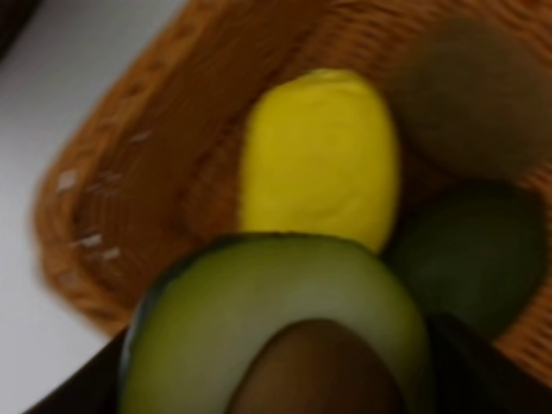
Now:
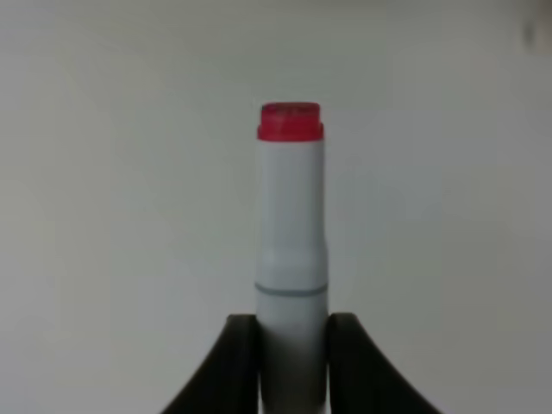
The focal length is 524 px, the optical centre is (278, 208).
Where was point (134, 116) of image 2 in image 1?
out of view
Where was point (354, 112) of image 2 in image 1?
out of view
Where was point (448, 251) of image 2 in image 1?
out of view
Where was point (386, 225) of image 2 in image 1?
out of view
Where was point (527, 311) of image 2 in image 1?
out of view
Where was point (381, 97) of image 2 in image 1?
out of view
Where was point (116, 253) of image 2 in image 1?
out of view
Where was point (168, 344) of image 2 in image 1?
out of view
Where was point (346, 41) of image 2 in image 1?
out of view
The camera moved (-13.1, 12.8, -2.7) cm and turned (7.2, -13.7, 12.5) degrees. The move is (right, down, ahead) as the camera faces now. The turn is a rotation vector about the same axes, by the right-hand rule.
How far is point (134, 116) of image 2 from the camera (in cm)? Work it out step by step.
In image 1: out of view, so can't triangulate
Depth ≈ 32.4 cm
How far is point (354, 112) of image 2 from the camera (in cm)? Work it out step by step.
In image 1: out of view, so can't triangulate
Depth ≈ 30.0 cm
